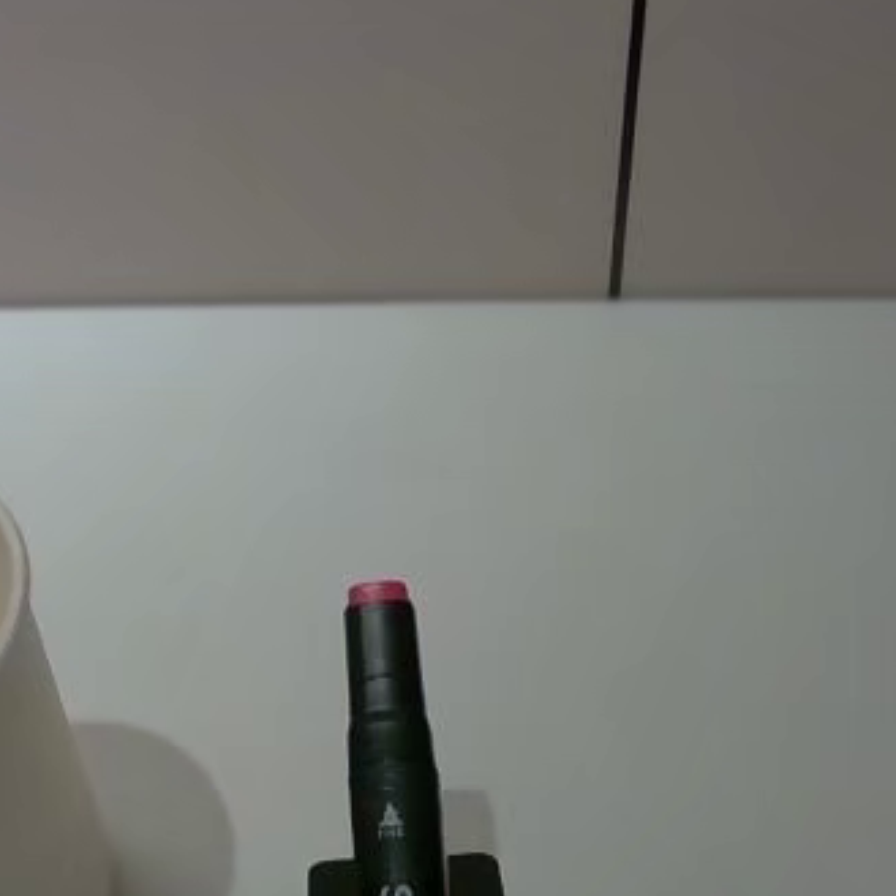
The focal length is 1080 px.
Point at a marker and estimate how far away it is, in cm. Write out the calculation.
Location: (393, 774)
Edges: (356, 848), (443, 841)
Apparent size = √((443 - 356)² + (848 - 841)²) = 87 px
Actual size ≈ 1.4 cm
Distance = focal length · actual size / apparent size = 1080 · 1.4 / 87 = 17.4 cm
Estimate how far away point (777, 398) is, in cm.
36.9
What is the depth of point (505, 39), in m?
0.35
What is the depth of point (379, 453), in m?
0.37
